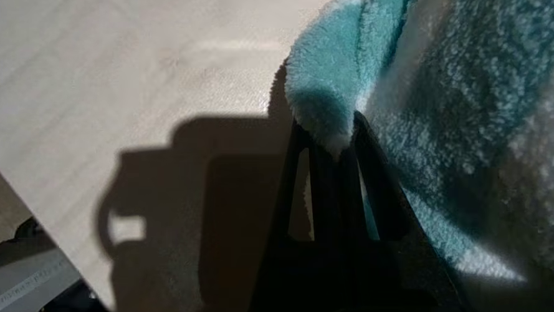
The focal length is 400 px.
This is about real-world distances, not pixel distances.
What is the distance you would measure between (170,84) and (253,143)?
0.132ft

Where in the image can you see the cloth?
(498, 95)

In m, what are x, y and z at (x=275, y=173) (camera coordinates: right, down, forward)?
(0.000, 0.007, 0.159)

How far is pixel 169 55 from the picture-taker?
16.1 cm

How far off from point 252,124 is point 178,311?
7.6 cm

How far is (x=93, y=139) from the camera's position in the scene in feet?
0.524

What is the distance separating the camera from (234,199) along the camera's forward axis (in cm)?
15.9

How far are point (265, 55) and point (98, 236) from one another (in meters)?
0.095

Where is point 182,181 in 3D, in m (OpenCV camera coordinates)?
(-0.036, 0.010, 0.159)

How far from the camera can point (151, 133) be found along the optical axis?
160 millimetres

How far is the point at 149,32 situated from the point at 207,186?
2.58 inches

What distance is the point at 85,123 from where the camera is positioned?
16.0 centimetres

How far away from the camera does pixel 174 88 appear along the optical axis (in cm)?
16.0

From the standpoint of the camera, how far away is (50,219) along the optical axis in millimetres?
159

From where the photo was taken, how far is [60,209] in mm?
159
